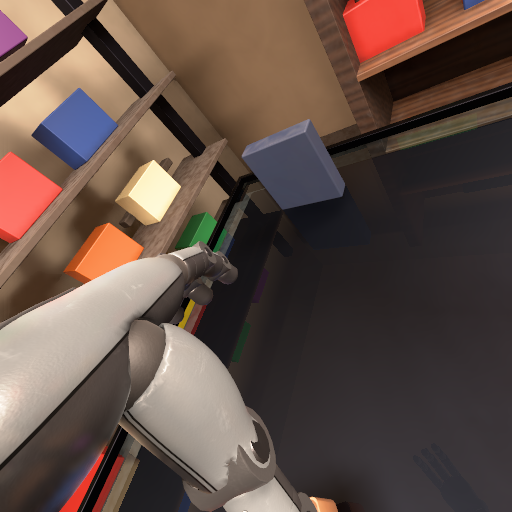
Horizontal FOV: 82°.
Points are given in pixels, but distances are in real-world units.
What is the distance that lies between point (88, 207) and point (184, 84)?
1.47 meters

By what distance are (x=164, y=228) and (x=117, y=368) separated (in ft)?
5.17

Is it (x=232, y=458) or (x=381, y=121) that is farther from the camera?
(x=381, y=121)

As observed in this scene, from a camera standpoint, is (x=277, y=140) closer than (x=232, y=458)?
No

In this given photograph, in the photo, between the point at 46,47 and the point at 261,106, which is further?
the point at 261,106

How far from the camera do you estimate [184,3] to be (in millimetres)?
2108

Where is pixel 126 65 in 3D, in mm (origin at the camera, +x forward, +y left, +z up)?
(1561, 689, 1014)

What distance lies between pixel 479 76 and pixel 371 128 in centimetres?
59.9

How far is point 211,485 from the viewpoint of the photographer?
8.4cm

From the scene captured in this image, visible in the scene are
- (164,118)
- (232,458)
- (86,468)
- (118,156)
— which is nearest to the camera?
(86,468)

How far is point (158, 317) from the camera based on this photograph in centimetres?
9.6

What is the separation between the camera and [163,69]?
8.357 ft

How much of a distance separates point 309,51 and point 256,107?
0.65 metres

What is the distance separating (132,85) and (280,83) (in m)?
1.24

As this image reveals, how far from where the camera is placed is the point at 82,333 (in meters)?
0.07

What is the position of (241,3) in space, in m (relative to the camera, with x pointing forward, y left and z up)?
(1.999, 0.099, 1.720)

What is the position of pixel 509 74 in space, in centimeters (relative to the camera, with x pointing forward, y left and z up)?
(136.3, -117.8, 84.3)

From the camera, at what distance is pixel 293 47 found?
2124 mm

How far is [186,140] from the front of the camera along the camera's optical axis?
6.086 ft

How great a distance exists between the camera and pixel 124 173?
220.3cm

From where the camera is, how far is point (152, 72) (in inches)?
96.85

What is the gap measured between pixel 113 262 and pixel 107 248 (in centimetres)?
7.3

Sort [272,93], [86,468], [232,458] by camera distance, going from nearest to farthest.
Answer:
[86,468] < [232,458] < [272,93]
